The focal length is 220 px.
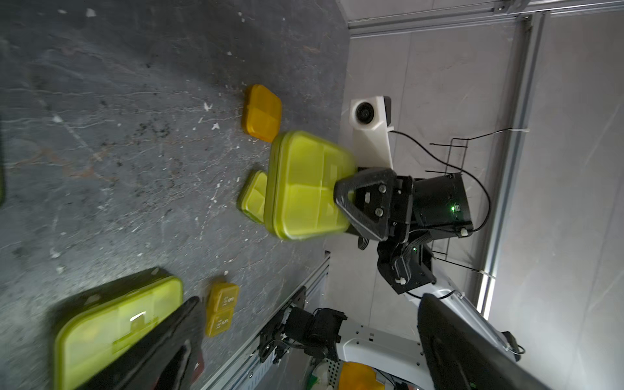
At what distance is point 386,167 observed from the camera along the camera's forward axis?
217mm

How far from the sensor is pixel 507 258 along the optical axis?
60.2 cm

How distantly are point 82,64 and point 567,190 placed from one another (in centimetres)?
90.1

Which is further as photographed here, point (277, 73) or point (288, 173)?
point (277, 73)

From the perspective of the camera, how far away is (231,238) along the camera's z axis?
329mm

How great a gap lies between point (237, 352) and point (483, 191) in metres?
0.71

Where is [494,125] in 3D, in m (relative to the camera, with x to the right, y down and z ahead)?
(0.503, -0.156, 0.598)

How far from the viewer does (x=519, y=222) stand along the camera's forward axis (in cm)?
58.5

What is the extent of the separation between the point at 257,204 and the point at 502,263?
2.273ft

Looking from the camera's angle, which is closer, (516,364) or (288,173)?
(516,364)

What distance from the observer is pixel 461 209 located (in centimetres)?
24.3

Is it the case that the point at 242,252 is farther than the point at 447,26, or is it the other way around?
the point at 447,26

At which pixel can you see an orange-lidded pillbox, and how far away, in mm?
[262,113], 326 mm

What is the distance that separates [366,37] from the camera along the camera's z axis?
0.72m

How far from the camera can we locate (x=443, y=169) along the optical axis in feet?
2.16

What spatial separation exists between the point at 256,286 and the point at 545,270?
0.73m

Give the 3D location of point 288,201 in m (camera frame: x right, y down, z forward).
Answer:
(-0.014, 0.008, 0.138)

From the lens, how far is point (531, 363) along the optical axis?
595 mm
